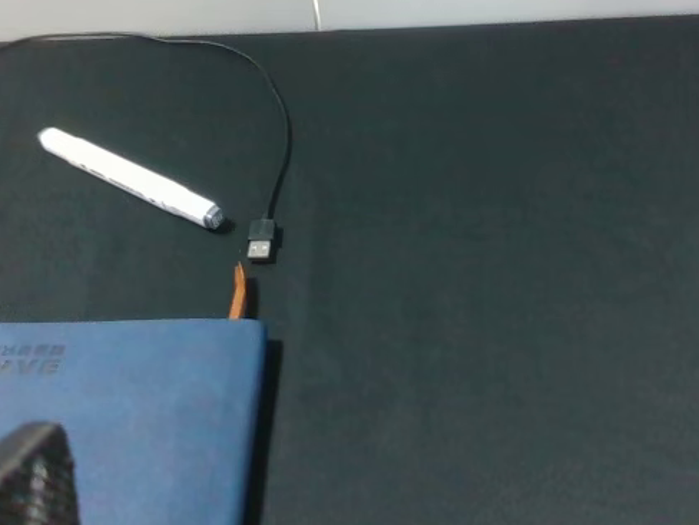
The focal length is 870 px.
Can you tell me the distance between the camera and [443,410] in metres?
0.431

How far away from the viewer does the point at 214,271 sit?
50.6 centimetres

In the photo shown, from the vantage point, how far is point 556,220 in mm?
508

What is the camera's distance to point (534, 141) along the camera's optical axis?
0.556 meters

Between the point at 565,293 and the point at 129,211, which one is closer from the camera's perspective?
the point at 565,293

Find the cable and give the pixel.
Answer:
(287, 131)

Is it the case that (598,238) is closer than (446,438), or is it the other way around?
(446,438)

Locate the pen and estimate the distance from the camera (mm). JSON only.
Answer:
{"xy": [129, 178], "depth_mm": 549}

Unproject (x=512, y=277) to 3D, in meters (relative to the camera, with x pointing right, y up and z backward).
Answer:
(0.091, -0.008, -0.483)

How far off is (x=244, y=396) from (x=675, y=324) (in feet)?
0.736

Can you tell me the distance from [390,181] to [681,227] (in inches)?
6.84

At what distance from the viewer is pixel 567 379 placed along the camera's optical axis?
43.6cm

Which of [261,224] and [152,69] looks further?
[152,69]

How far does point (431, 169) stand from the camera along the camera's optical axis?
0.548 meters

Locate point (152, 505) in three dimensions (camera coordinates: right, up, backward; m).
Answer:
(-0.086, -0.106, -0.389)

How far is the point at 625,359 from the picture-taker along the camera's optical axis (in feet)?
1.446

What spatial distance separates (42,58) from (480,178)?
13.82 inches

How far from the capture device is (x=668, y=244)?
0.488 metres

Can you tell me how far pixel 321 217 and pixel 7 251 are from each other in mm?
188
